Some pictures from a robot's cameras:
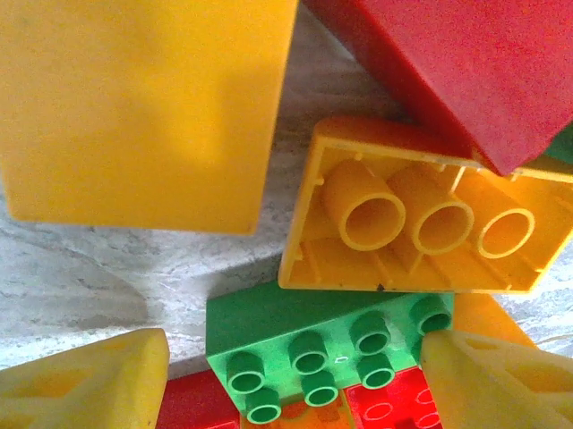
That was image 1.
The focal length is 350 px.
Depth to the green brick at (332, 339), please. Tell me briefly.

Roughly 88mm from the viewpoint.

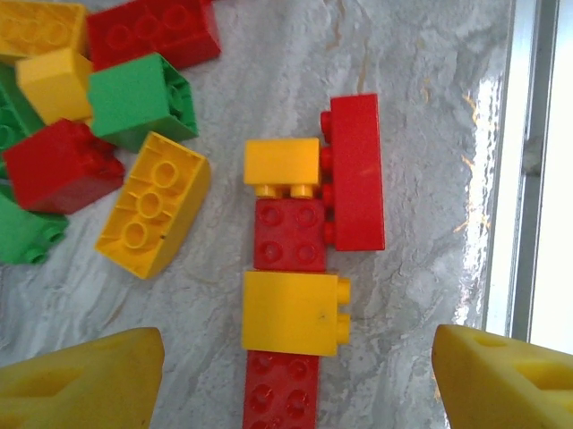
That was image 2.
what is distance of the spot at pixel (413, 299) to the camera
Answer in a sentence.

That's 162mm.

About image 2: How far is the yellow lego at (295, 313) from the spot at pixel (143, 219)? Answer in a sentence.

That's roughly 88mm.

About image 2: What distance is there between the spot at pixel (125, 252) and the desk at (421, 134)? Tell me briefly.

Just about 153mm.

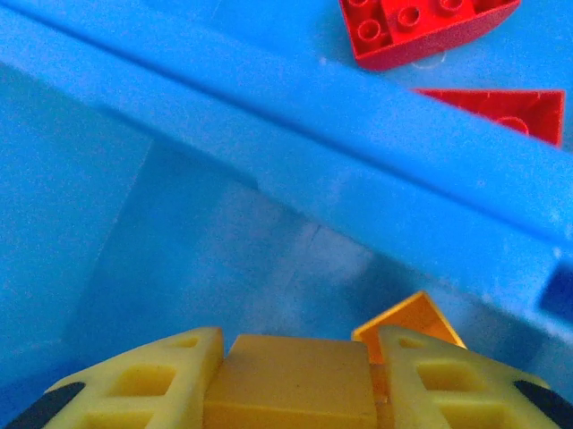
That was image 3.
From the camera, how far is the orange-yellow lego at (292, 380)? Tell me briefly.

Roughly 73mm from the viewpoint.

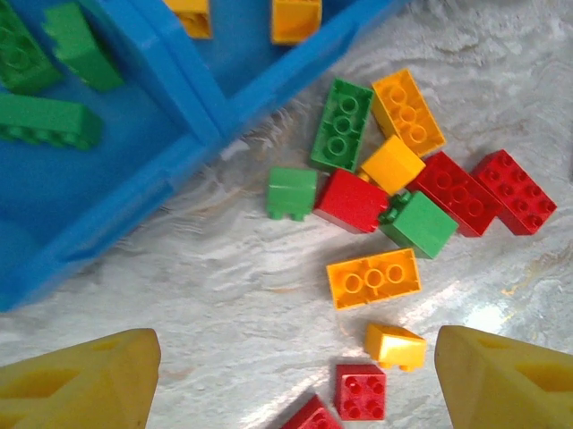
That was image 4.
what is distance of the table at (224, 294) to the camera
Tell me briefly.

254mm from the camera.

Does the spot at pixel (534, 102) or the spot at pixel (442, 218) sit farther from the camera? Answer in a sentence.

The farther one is the spot at pixel (534, 102).

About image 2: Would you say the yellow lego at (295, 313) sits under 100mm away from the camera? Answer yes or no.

no

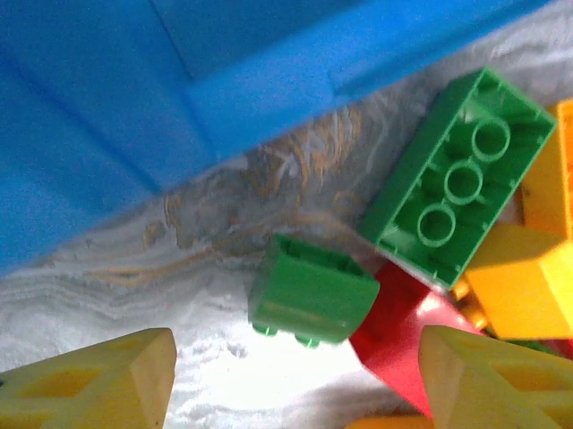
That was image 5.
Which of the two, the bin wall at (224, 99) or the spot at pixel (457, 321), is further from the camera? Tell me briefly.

Looks like the spot at pixel (457, 321).

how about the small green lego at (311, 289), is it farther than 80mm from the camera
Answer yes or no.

yes

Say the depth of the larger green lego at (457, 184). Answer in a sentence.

The larger green lego at (457, 184) sits about 117mm away.

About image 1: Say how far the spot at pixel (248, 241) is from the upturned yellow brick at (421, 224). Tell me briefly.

Straight line: 43mm.

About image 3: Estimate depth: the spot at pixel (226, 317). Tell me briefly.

Maybe 169mm.

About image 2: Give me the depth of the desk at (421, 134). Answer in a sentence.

That's 167mm.

